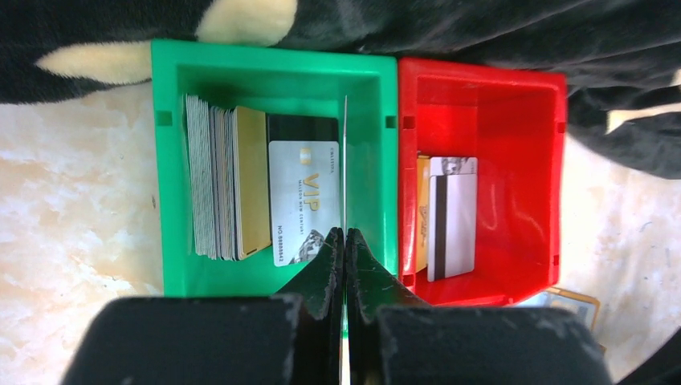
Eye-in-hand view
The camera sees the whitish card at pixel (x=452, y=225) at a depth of 0.289 meters.
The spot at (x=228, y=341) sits 0.031 meters from the camera.
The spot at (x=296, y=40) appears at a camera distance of 0.166 meters.
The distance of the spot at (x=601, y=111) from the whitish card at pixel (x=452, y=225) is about 0.160 meters.
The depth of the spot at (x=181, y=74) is 0.162 meters.
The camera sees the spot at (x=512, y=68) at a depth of 0.203 meters.
